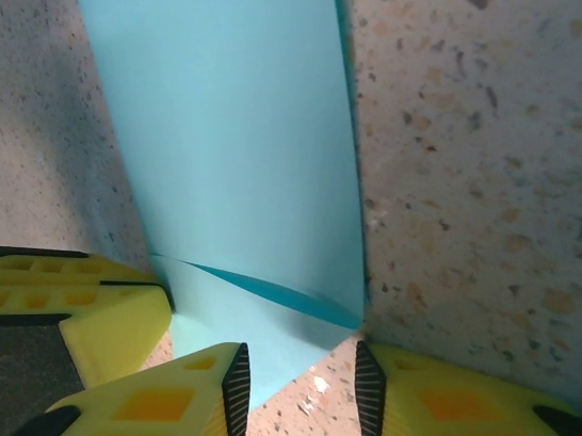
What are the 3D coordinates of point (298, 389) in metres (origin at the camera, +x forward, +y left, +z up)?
(0.116, -0.002, -0.047)

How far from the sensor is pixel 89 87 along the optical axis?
0.151 metres

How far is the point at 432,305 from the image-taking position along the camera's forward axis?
7.8 cm

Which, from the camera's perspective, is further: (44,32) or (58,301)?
(44,32)

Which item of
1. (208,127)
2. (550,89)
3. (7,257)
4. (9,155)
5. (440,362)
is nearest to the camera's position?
(550,89)

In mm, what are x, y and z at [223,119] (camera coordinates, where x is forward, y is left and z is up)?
(103, 17, 24)

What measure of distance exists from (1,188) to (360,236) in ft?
1.005

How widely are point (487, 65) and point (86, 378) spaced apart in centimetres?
12.6

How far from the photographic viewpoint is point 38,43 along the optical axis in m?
0.171

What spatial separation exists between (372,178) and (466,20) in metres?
0.030

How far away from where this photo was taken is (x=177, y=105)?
115mm

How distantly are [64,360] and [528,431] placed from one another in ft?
0.372

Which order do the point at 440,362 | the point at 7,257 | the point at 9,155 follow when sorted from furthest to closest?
1. the point at 9,155
2. the point at 7,257
3. the point at 440,362

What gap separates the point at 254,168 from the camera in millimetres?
101

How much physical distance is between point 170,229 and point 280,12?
8.3 centimetres

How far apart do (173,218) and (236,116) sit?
0.165 feet

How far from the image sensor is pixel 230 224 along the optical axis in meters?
0.114

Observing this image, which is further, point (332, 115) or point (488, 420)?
point (332, 115)

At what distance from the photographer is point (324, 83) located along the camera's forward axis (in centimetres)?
7.9

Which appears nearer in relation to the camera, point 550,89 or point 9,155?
point 550,89

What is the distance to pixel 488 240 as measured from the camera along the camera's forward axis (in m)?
0.066

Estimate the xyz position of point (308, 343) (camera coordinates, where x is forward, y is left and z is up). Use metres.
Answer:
(0.107, -0.004, -0.032)

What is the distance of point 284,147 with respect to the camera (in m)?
0.092
